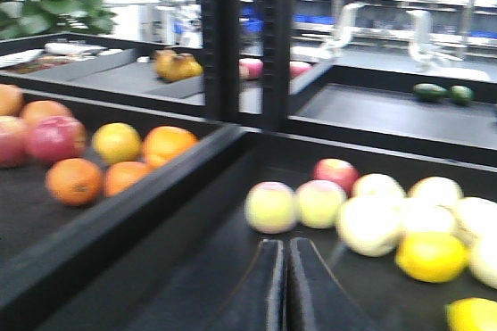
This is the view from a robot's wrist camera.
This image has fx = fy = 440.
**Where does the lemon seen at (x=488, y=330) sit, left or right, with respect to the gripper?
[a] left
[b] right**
b

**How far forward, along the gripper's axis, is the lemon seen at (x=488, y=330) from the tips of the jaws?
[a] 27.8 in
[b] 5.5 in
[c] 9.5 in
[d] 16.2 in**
c

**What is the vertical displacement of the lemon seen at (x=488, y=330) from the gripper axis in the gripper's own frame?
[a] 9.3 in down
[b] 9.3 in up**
a

